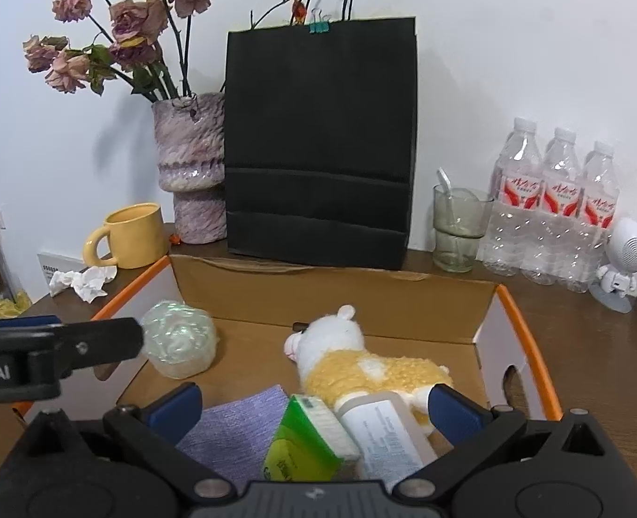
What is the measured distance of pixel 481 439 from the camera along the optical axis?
6.7 centimetres

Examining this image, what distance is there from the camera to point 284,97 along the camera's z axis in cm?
40.7

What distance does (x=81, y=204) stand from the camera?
2.573 ft

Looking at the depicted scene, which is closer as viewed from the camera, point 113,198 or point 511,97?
point 511,97

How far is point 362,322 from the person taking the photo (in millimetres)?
327

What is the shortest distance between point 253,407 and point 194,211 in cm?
37.9

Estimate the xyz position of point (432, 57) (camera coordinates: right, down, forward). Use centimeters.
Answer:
(15.8, -29.1, 41.6)

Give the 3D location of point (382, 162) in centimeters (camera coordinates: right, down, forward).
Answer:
(7.4, -11.4, 39.3)

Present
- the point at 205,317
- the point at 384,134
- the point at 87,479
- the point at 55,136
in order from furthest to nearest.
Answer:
the point at 55,136, the point at 384,134, the point at 205,317, the point at 87,479

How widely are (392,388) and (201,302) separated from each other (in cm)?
23.5

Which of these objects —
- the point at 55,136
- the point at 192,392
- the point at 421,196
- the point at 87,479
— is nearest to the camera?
the point at 87,479

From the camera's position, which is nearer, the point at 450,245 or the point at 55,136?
the point at 450,245

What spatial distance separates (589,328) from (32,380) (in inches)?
20.21

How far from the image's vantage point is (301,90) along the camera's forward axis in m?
0.397

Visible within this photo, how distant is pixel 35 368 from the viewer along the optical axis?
3.21 inches

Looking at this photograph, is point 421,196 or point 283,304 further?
point 421,196

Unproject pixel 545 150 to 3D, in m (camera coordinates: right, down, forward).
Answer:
(0.317, -0.164, 0.399)

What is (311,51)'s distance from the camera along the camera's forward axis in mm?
376

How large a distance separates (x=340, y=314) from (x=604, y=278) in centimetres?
43.7

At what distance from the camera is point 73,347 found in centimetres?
10.1

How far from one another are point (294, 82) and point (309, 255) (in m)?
0.232

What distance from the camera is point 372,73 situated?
14.04 inches

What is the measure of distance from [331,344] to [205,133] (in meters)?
0.380
